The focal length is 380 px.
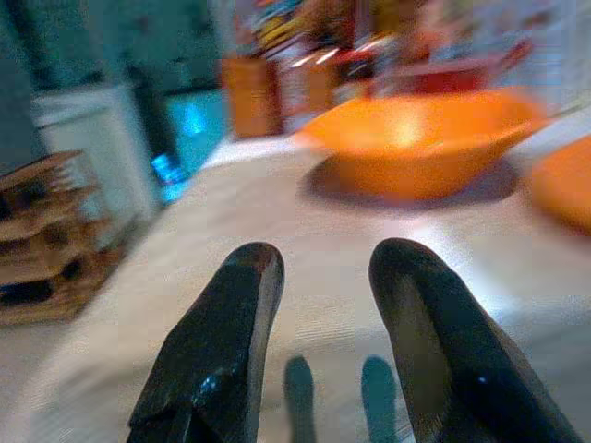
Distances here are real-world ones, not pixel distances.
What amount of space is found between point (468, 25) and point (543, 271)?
0.429 meters

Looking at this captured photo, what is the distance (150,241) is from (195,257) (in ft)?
0.169

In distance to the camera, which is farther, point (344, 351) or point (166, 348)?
point (344, 351)

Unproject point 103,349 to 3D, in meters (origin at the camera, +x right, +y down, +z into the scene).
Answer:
(-0.094, 0.062, 0.178)

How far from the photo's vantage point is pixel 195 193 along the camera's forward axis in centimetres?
35.3

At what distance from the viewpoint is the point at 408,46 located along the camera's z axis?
1.501 ft

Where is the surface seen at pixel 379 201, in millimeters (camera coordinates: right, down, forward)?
(61, -14, 284)

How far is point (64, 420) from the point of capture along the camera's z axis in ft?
0.602

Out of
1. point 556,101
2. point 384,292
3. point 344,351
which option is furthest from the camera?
point 556,101

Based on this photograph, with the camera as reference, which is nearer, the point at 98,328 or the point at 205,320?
the point at 205,320

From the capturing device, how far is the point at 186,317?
68 mm

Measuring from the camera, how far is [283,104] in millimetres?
550

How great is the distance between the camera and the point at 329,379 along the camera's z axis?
0.181 m

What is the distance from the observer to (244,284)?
0.074m

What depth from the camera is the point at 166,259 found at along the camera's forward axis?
0.237 m

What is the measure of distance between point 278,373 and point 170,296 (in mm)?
70

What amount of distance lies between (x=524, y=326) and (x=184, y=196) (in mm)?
285

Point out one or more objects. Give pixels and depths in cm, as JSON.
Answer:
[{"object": "bowl", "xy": [415, 138], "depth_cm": 36.1}, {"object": "cloth", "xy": [277, 212], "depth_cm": 28.8}]
